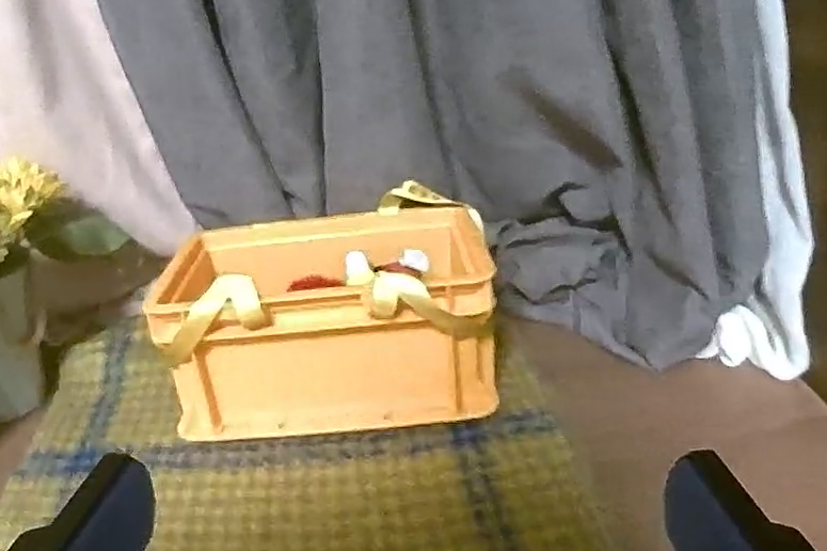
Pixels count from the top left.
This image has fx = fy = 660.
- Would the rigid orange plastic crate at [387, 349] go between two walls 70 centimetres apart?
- Yes.
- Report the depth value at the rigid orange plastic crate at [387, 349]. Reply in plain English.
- The camera sees the rigid orange plastic crate at [387, 349] at a depth of 54.8 centimetres.
